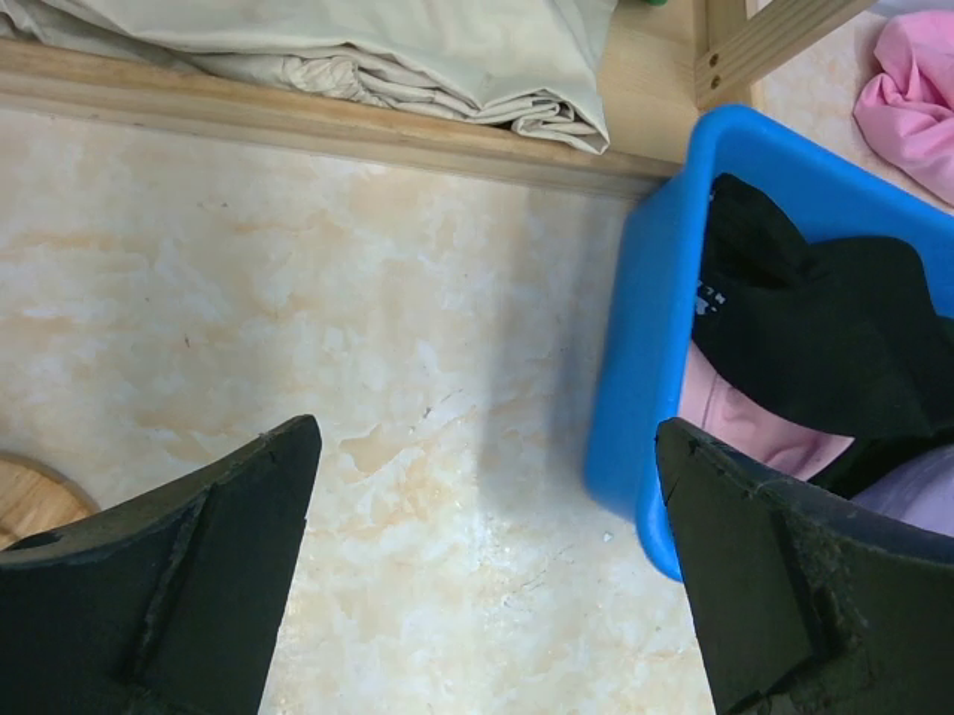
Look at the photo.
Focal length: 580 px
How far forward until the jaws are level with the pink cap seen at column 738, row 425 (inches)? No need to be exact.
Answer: 8 in more.
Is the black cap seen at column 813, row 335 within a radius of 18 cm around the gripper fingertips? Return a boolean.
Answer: False
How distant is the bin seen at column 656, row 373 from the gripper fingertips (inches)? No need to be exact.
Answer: roughly 8 in
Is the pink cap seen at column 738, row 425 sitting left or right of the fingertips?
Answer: Hmm, right.
